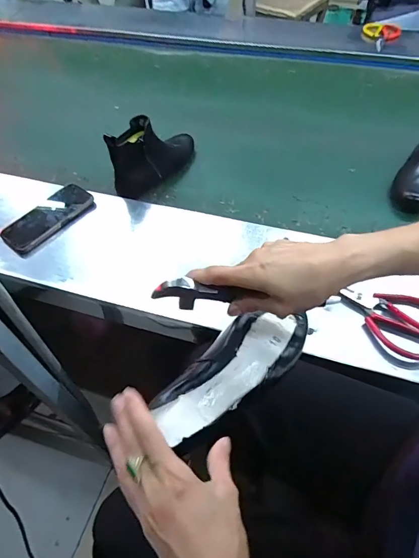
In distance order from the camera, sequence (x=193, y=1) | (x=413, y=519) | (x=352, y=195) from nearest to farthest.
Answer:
(x=413, y=519)
(x=352, y=195)
(x=193, y=1)

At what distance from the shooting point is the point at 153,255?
0.637 metres

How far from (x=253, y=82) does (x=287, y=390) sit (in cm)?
91.4

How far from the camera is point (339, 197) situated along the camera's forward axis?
2.447 ft

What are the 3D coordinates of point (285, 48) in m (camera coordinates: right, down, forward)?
(0.233, -0.708, 1.123)

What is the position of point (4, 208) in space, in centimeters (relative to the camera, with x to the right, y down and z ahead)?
(-39.6, -13.7, 71.1)

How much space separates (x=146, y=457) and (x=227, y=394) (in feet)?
0.356

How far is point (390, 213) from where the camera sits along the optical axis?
28.23 inches

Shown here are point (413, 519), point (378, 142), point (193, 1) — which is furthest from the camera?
point (193, 1)

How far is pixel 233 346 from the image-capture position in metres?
0.390

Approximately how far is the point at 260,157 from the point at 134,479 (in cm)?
74.8

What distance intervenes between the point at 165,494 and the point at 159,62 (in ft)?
3.985

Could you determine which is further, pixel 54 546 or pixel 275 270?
pixel 54 546

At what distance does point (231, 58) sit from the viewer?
3.697 feet

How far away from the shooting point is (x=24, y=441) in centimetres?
119.3

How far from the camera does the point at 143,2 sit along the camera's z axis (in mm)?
1596

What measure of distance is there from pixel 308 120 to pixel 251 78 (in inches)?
9.33

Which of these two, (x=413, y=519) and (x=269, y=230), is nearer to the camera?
(x=413, y=519)

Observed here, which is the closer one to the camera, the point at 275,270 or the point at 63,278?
the point at 275,270

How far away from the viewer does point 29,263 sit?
0.632 metres

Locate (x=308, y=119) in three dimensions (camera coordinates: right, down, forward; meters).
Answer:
(0.262, -0.423, 0.973)

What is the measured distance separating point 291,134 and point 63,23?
0.991 meters

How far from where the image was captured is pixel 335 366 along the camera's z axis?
1.657 ft
